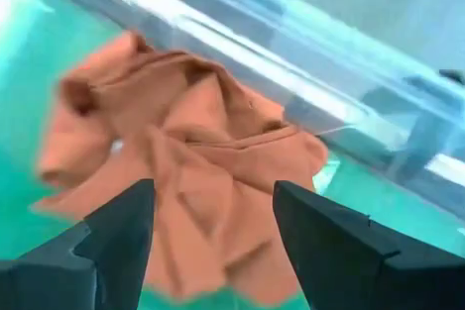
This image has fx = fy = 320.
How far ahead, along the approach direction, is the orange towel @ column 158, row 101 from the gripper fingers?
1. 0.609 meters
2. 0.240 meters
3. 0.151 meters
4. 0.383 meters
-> 3
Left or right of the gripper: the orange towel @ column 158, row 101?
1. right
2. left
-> 2
